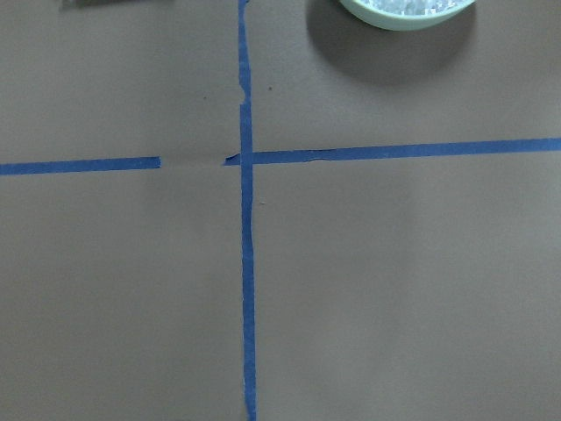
The spot at (13,154) lies at roughly 0.345 metres from the camera.
The distance between the lens and the spot at (440,302) is 0.317 metres.
The estimated depth of the spot at (96,196) from the camera is 0.339 metres.
The range from the camera to the spot at (507,191) is 0.319 metres.
The spot at (345,120) has a depth from the camera of 0.330 metres.
